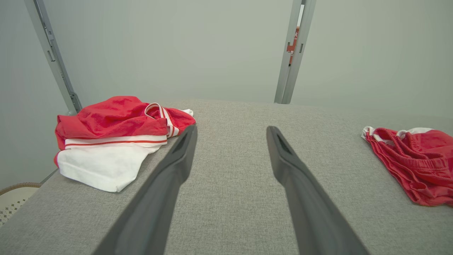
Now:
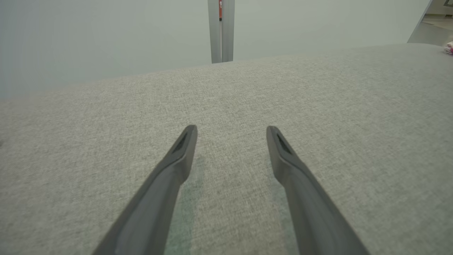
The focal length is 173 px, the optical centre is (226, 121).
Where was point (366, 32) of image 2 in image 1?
[419, 101]
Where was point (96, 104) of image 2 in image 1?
[224, 111]
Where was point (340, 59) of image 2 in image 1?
[356, 116]
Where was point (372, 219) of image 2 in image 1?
[322, 166]
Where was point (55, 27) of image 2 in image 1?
[191, 64]
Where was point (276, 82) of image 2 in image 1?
[308, 120]
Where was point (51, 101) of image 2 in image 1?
[203, 105]
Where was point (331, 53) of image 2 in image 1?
[354, 112]
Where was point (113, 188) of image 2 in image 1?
[238, 137]
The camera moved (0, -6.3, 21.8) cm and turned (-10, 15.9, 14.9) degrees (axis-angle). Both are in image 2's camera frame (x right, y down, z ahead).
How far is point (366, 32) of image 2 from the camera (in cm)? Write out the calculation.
Match in image 1: (419, 101)
Lens distortion: too large to triangulate
Depth by eye ≈ 70.8 cm
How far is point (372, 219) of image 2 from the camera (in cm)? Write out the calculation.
Match in image 1: (322, 166)
Lens distortion: too large to triangulate
Depth by eye ≈ 8.8 cm
